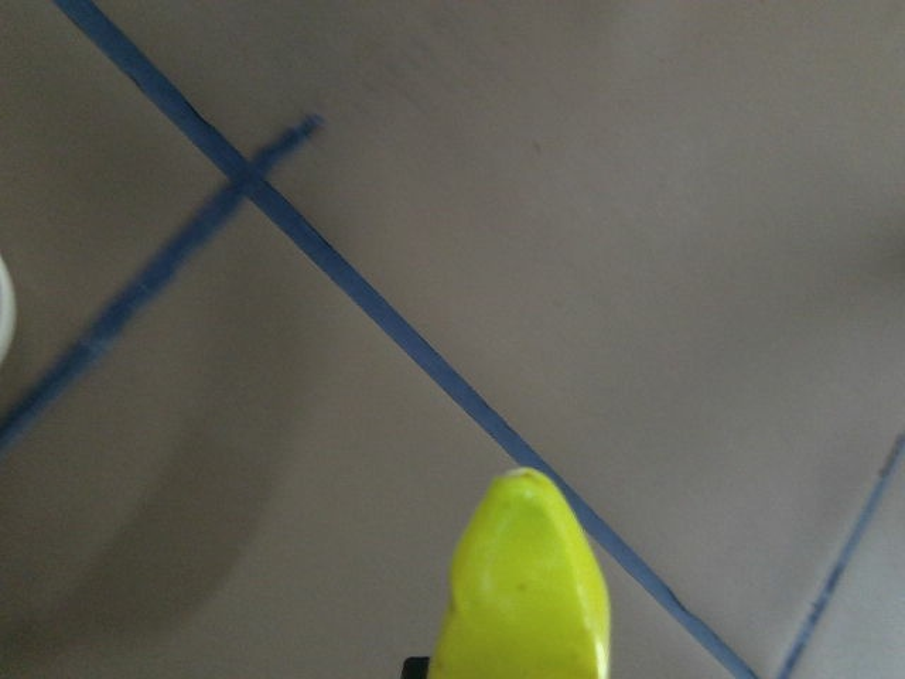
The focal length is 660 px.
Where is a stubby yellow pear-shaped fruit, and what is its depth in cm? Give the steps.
Position in the image: (529, 600)
Edges: (451, 573), (601, 573)
Apparent size = 601 − 451 = 150 px
Physical size ≈ 3.9 cm
Depth = focal length × physical size / apparent size = 660 × 3.9 / 150 = 17.2 cm
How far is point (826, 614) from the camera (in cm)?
42.2
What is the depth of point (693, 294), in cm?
35.8
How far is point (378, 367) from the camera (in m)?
0.28
